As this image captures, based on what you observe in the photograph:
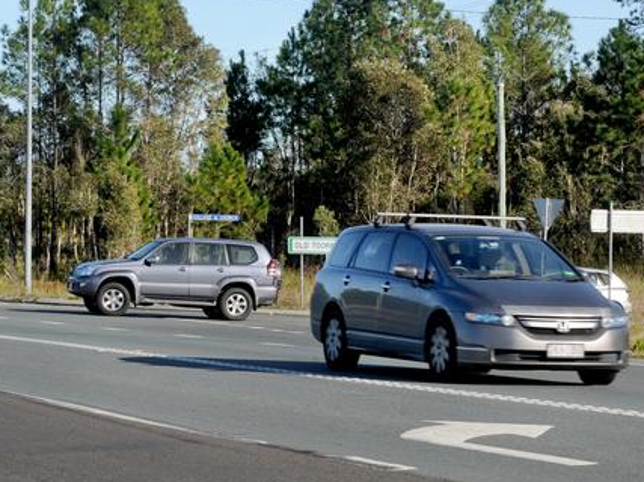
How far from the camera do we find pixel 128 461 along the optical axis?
10493 millimetres

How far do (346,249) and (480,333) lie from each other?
368cm

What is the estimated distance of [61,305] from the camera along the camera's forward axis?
44.5 metres

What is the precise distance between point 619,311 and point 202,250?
20881mm

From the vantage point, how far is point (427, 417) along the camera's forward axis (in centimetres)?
1343

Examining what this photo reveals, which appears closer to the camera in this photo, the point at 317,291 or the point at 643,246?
the point at 317,291

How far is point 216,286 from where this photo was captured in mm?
36775

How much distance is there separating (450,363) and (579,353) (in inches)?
52.4

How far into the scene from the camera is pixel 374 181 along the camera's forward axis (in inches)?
3088

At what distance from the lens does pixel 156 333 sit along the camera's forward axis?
28.4m

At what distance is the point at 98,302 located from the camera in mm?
36513

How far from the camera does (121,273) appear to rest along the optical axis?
36.7 meters

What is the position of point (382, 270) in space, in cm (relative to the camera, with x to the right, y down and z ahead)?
(68, 33, 1860)

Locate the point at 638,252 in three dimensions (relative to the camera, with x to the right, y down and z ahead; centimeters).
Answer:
(1260, 45, 6532)

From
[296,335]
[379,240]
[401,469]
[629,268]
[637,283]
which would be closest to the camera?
[401,469]

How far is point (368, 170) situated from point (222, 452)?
6840 centimetres

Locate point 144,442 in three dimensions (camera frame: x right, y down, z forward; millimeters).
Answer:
(-1250, 1414, 11516)

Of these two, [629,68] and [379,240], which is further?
[629,68]

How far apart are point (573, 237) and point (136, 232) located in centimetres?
1843

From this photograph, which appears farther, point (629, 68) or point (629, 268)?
point (629, 68)

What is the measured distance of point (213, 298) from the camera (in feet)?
121

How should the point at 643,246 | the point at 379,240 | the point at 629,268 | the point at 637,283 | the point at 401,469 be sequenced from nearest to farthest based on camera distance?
the point at 401,469, the point at 379,240, the point at 637,283, the point at 629,268, the point at 643,246

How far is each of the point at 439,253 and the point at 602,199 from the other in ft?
181
